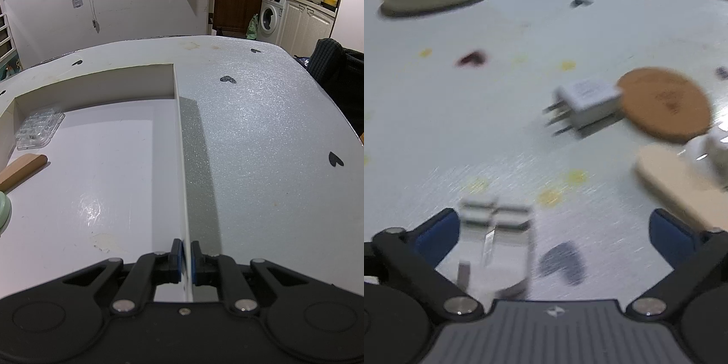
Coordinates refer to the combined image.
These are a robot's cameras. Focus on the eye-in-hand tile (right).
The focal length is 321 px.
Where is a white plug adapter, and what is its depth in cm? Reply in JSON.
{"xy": [586, 100], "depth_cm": 25.6}
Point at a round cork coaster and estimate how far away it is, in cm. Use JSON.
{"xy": [664, 104], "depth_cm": 28.0}
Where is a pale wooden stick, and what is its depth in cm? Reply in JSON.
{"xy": [692, 194], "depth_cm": 20.9}
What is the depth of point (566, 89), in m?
0.26
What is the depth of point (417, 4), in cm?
39.1
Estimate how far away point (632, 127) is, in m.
0.27
